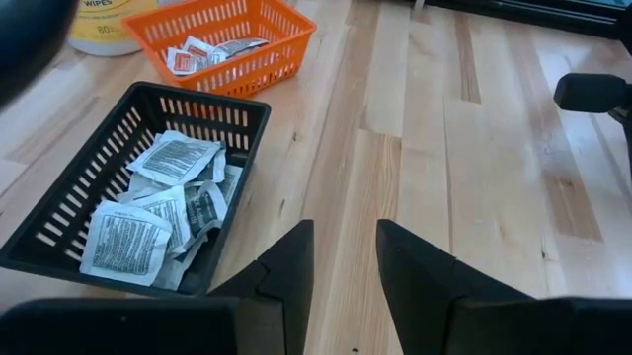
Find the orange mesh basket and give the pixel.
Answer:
[237,44]

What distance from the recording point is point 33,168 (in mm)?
267

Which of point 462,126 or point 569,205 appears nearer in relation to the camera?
point 569,205

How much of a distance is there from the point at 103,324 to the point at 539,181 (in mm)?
361

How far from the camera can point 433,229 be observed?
266mm

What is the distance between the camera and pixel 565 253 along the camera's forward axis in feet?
0.864

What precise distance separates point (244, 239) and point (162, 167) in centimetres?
8.7

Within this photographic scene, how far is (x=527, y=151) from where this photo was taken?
0.329 metres

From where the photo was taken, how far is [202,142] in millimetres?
281

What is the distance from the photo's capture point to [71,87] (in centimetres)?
32.6

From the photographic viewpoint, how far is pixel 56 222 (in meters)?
0.198

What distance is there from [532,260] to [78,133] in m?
0.412

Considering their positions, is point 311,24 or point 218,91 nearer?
point 218,91

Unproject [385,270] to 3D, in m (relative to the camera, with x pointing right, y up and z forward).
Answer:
(0.020, -0.027, 0.096)

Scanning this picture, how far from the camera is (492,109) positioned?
1.193 feet

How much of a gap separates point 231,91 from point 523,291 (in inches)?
11.99

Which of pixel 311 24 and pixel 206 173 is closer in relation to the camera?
pixel 206 173

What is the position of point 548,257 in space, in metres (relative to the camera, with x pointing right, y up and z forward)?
(0.189, -0.063, 0.260)
